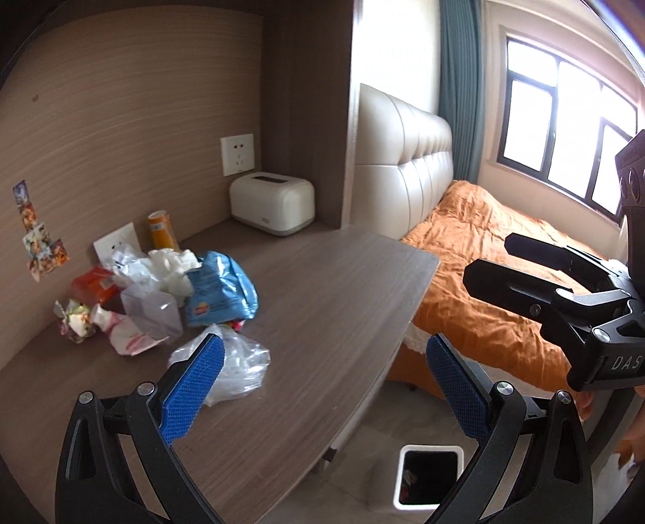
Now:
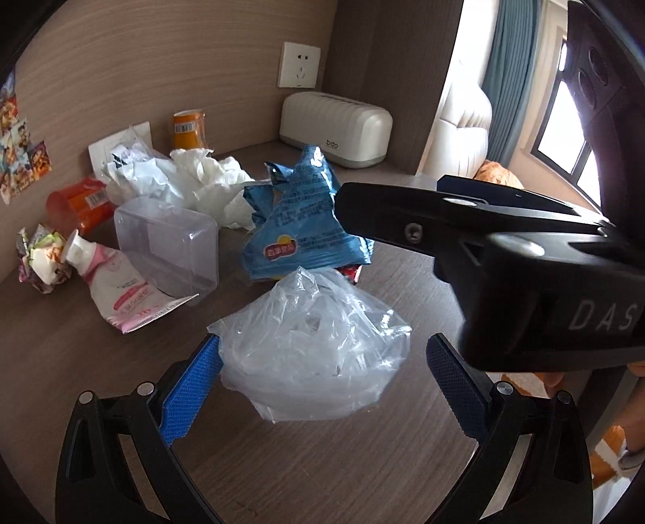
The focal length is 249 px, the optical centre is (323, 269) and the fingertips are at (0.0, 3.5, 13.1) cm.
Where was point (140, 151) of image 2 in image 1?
[130, 253]
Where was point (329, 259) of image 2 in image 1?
[224, 316]
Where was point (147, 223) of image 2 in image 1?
[140, 300]
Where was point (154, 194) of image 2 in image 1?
[142, 281]
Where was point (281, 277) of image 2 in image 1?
[207, 324]
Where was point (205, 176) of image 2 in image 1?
[170, 267]
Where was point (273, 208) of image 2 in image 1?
[195, 288]
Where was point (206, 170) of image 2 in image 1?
[171, 263]
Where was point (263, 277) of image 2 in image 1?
[198, 324]
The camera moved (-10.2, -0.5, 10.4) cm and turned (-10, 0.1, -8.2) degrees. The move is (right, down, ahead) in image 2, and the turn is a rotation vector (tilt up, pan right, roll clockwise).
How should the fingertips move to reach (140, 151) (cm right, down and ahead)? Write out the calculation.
Same point in image 1: (130, 253)
Lens distortion: too large to triangulate
Estimated depth ≈ 14.5 cm
Right of the camera ≈ -14.9 cm
Down from the camera ≈ -9.7 cm
Offset = (right, down, depth) - fingertips = (-14.9, -9.7, 14.5) - (0.0, 3.5, 13.1) = (-14.9, -13.2, 1.4) cm
Is that point where the fingertips would close? no
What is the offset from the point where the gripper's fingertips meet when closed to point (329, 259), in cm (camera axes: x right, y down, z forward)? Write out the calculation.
Same point in image 1: (224, 316)
Lens distortion: too large to triangulate
Estimated depth ≈ 14.8 cm
Right of the camera = (x - centre x) · depth / focal length = (329 - 323) · 14.8 / 249 = 0.4 cm
Down from the camera = (y - centre y) · depth / focal length = (259 - 269) · 14.8 / 249 = -0.6 cm
Offset = (right, down, depth) - fingertips = (0.4, -0.6, 14.8) - (0.0, 3.5, 13.1) = (0.4, -4.1, 1.7) cm
Is that point where the fingertips would close? no
